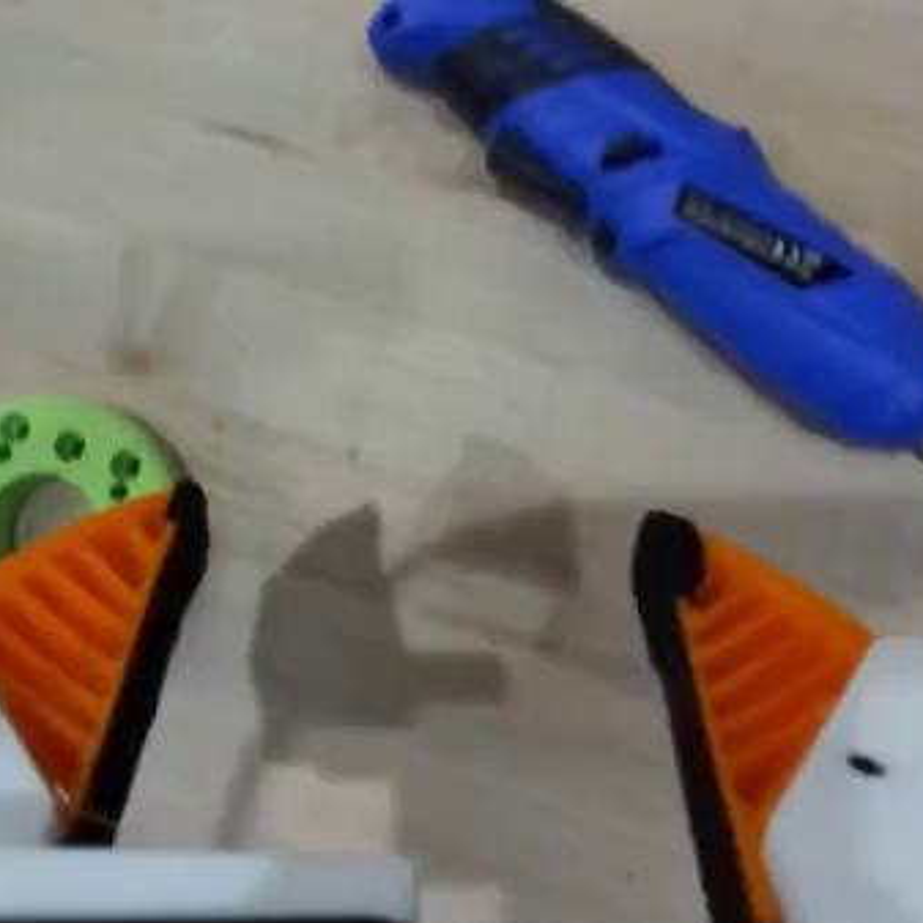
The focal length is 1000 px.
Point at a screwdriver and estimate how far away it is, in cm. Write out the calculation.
Position in the image: (650, 176)
Edge pixels: (652, 291), (761, 153)
Size in the image = √((761 − 652)² + (291 − 153)²) = 176 px
True size ≈ 4.8 cm
Distance from the camera = focal length × true size / size in the image = 1000 × 4.8 / 176 = 27.3 cm
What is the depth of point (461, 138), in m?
0.326
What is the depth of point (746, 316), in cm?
27.7
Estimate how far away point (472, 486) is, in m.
0.316
